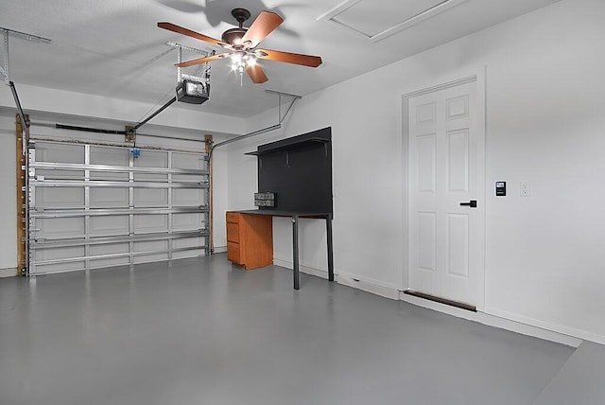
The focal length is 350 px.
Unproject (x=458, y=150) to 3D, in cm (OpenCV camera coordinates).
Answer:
(150, -50, 336)

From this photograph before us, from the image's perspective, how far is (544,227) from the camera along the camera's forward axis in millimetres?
2736

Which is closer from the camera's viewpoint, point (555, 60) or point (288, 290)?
point (555, 60)

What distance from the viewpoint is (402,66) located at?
379cm

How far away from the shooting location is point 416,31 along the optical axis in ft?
10.3

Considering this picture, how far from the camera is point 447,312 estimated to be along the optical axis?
11.0 feet

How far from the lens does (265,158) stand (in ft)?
19.8

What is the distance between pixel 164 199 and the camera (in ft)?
20.7

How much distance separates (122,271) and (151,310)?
2.35m

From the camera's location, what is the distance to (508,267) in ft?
9.70

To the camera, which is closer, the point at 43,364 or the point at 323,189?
the point at 43,364

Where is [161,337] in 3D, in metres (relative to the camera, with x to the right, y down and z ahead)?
(-1.14, 1.09, 2.83)

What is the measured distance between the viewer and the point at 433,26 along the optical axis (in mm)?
3033

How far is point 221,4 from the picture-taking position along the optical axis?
264 centimetres

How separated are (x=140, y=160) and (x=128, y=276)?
212 centimetres

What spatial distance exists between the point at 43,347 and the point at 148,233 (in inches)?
143

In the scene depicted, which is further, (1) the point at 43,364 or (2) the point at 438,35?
(2) the point at 438,35

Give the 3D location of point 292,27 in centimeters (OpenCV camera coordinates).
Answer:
(-9, -151, 302)

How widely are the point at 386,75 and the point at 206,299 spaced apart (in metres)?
3.21

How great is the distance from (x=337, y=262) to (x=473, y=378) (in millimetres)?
2543

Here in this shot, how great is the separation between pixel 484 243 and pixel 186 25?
320cm

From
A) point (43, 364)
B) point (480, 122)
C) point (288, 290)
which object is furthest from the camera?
point (288, 290)

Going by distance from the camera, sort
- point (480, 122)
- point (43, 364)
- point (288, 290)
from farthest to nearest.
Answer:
point (288, 290) > point (480, 122) > point (43, 364)
